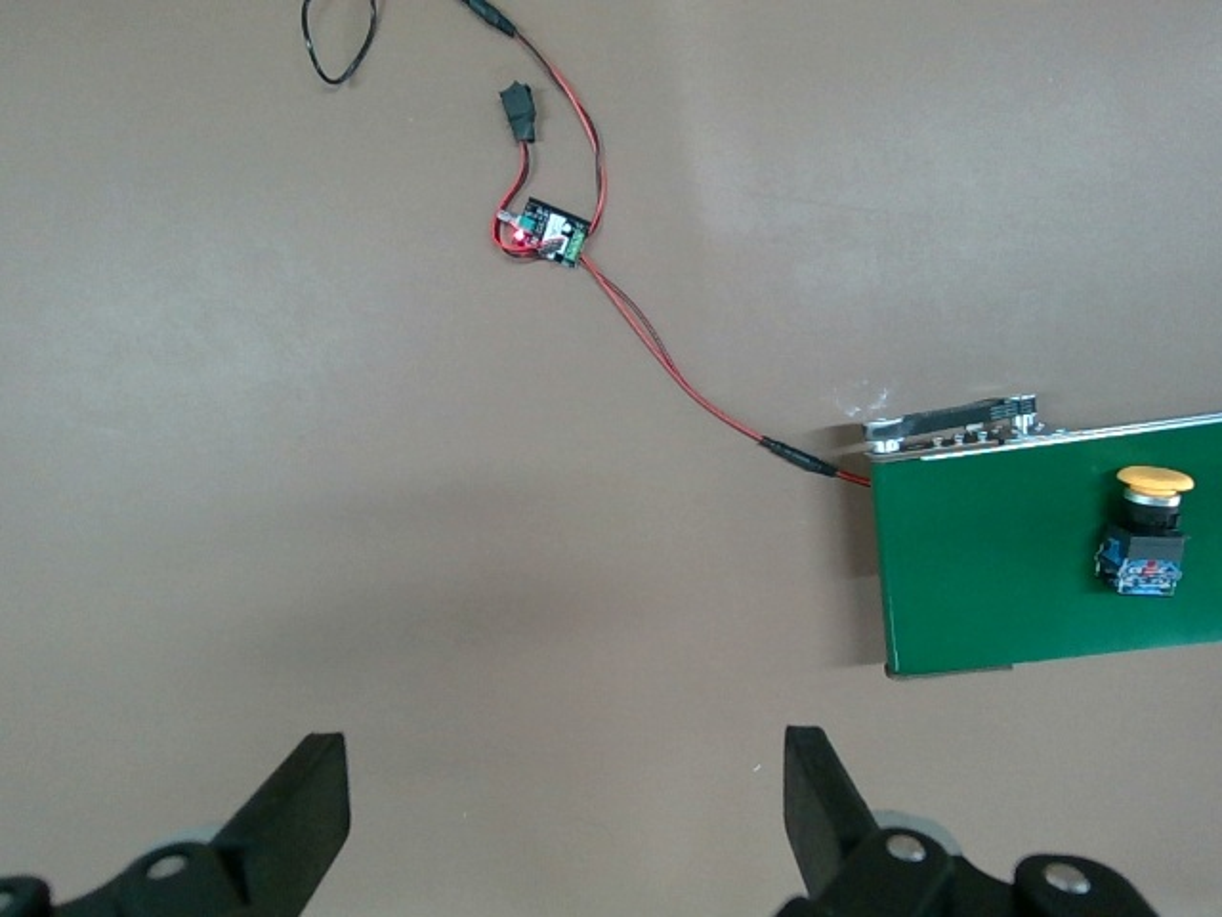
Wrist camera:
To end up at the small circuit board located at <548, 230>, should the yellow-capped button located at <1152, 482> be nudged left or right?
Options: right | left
left
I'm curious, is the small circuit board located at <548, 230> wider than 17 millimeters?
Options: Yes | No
Yes
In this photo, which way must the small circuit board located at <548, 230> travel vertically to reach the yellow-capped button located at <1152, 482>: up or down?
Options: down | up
down
